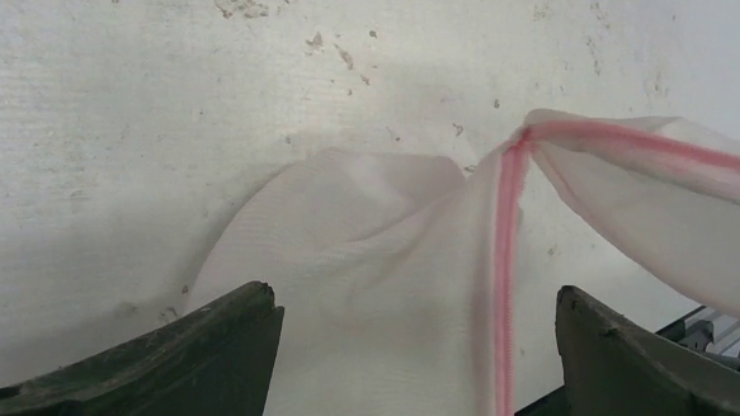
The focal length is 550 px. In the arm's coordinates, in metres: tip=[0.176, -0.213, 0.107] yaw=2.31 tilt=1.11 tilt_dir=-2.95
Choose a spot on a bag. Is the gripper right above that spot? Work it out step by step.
Bag: at (373, 235)
Where the gripper would land: (248, 271)
Gap right in the picture ≈ 0.060 m
Gap up in the picture ≈ 0.013 m
Picture right, in the arm's axes = (cos(yaw), sin(yaw)) = (cos(2.31), sin(2.31)) = (-0.674, 0.739)
Picture up, in the arm's axes = (-sin(yaw), cos(yaw)) = (-0.739, -0.674)
Move = gap right * picture right + gap up * picture up = 0.060 * (-0.674, 0.739) + 0.013 * (-0.739, -0.674) = (-0.050, 0.036) m
Goal = tip + move = (0.176, -0.213) + (-0.050, 0.036) = (0.126, -0.177) m
Length of the move = sqrt((-0.050)^2 + 0.036^2) = 0.062 m
Lined up (within 0.02 m)? 0.062 >= 0.02, so no
